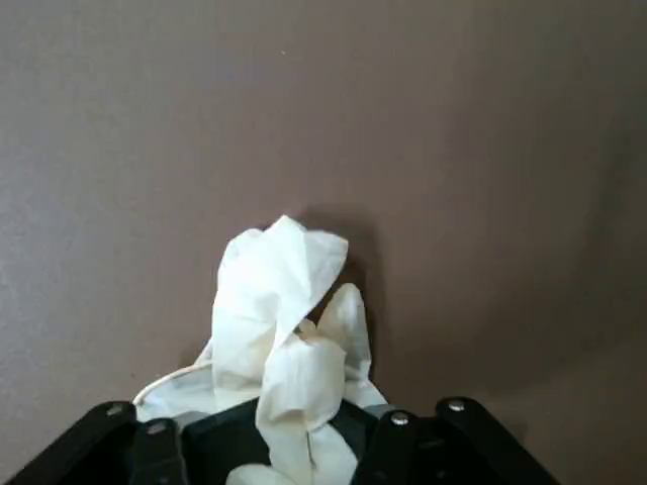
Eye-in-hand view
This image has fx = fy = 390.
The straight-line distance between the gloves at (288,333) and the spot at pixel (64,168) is 0.090 meters.
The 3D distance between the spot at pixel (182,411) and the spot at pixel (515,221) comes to 0.129 meters.
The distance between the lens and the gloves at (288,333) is 0.116 meters.
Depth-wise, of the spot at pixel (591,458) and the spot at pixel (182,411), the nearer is the spot at pixel (182,411).
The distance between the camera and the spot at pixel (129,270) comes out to 0.131 meters.
